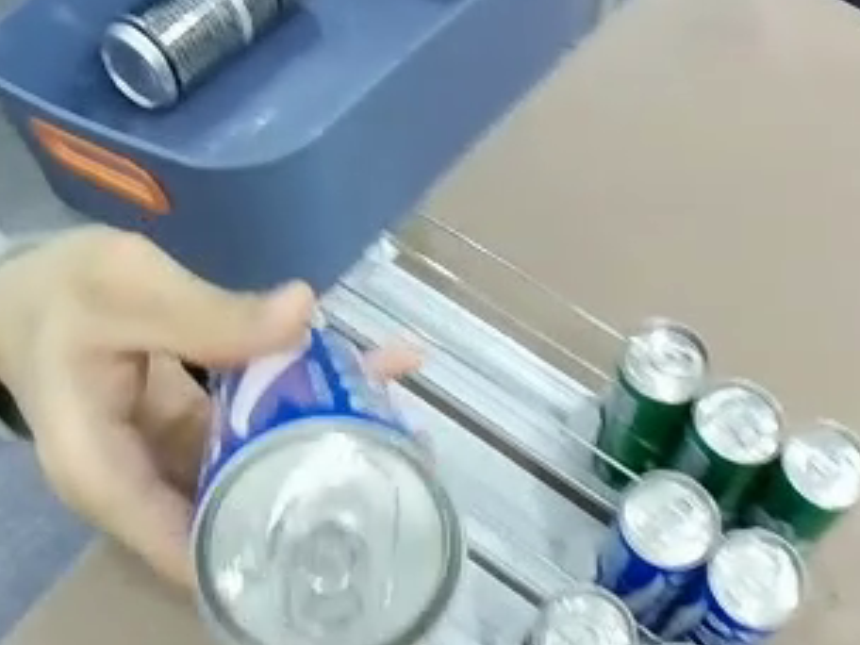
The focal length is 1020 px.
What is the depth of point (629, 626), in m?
0.497
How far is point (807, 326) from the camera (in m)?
0.723
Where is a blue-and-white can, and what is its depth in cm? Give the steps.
Position in the image: (660, 541)
Edges: (612, 527), (699, 567)
Apparent size = √((699 − 612)² + (567 − 527)²) = 96 px
Physical size ≈ 4.9 cm
Depth = focal length × physical size / apparent size = 1020 × 4.9 / 96 = 52.1 cm
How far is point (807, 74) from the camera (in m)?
0.844
